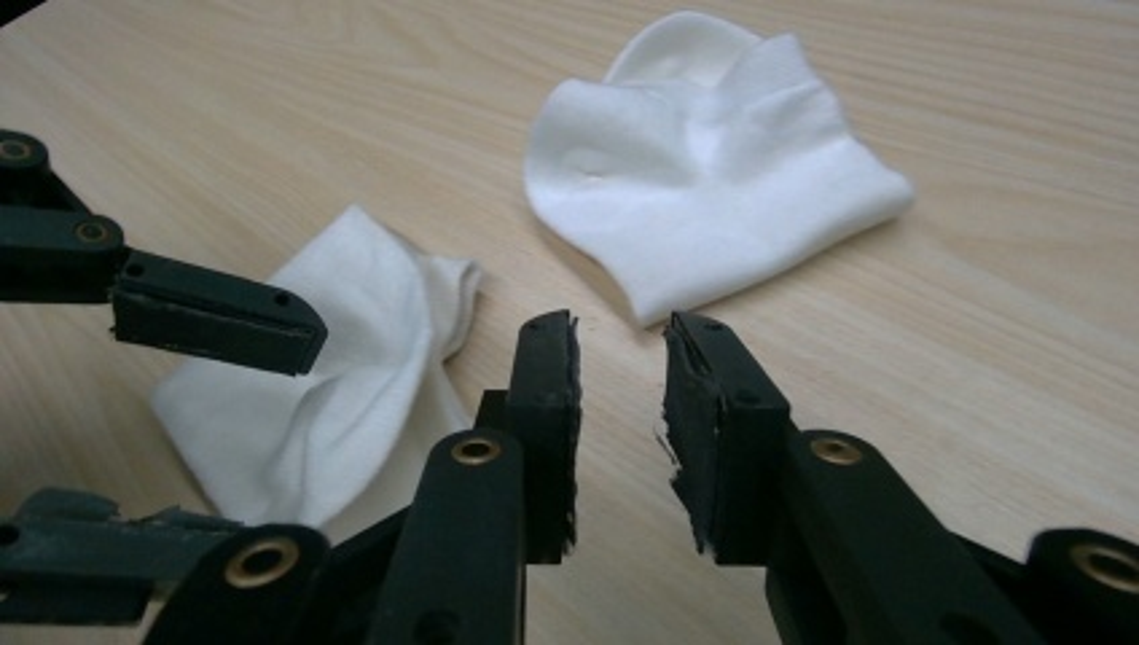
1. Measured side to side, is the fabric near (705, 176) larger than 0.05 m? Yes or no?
yes
